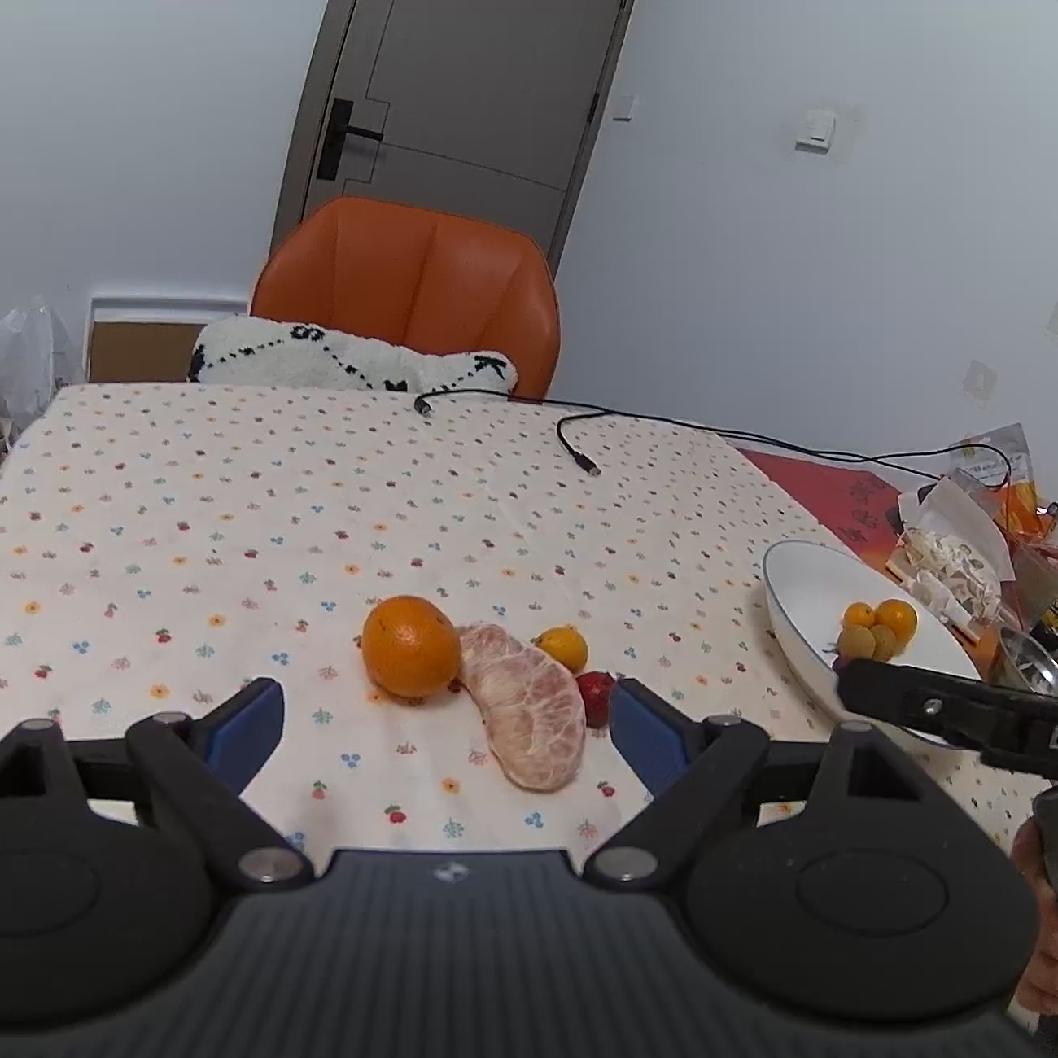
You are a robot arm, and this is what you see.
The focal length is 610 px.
The white plate at column 814, row 582 lies at a distance from the orange fruit at column 407, row 640 of about 0.326 m.
Between the white plate and the orange fruit at column 407, row 640, the one more in the foreground is the orange fruit.
The span of the orange fruit at column 407, row 640 from edge to edge is 0.040 m.
